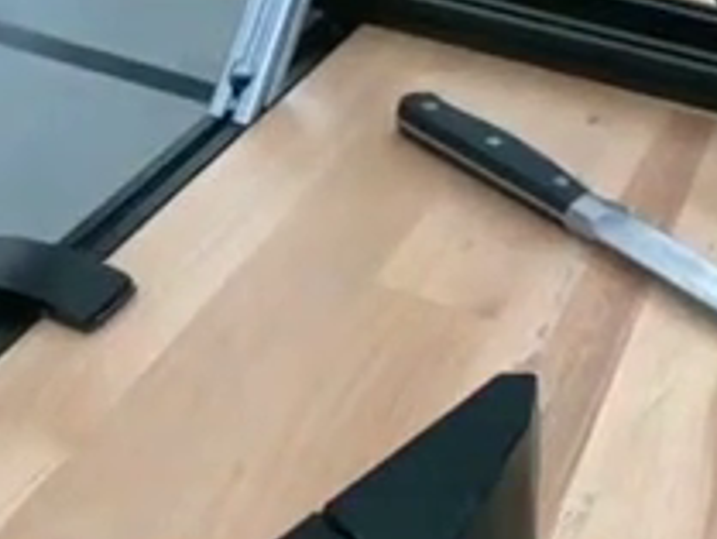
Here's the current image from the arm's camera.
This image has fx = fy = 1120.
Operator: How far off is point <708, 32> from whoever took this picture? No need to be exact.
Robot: 506 mm.
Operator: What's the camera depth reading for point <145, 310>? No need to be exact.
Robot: 394 mm.
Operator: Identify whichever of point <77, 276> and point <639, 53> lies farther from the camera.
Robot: Point <639, 53>.
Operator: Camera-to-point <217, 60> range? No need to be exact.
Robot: 2171 mm.
